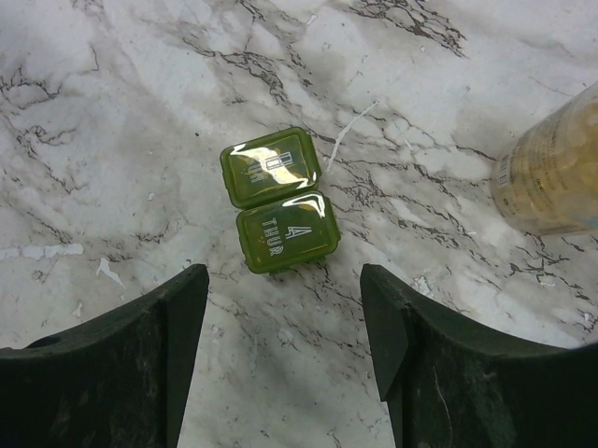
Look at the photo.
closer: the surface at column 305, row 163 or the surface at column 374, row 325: The surface at column 374, row 325
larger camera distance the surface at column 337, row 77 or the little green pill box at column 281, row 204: The surface at column 337, row 77
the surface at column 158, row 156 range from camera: 19.1cm
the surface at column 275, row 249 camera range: 15.5cm
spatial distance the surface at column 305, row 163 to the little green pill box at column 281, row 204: 2.0cm
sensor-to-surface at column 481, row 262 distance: 16.9cm
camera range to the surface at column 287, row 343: 17.5cm
